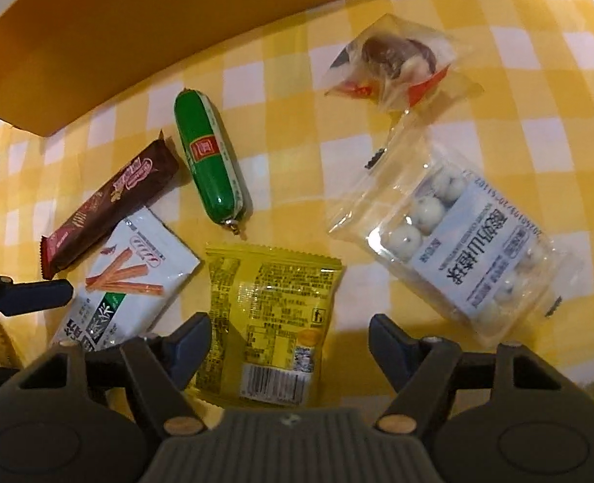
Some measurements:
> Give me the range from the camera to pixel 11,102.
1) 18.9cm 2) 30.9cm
1
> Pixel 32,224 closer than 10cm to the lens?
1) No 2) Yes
1
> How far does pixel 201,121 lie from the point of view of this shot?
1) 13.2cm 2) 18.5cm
2
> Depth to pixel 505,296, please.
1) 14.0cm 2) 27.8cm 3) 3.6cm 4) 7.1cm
1
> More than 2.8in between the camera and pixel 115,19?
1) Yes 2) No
1
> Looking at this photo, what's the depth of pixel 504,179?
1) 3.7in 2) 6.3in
2
